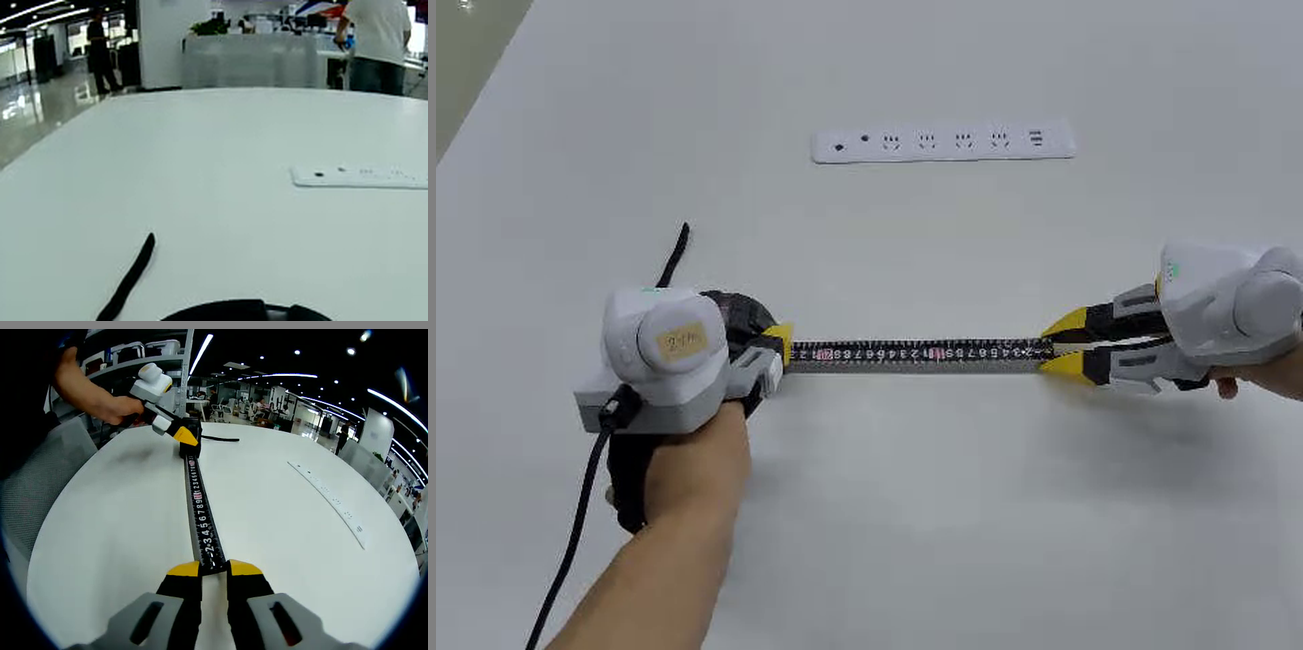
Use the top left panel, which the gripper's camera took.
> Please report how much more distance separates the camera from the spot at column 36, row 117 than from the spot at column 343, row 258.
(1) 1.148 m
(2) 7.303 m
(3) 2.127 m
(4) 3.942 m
(4) 3.942 m
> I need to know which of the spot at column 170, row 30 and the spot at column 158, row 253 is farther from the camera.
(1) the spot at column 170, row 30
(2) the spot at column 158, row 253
(1) the spot at column 170, row 30
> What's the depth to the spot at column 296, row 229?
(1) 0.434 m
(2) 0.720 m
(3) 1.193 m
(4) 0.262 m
(4) 0.262 m
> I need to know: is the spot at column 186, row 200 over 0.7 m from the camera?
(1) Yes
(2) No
(2) No
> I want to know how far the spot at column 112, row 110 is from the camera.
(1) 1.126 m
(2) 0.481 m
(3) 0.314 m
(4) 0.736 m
(4) 0.736 m
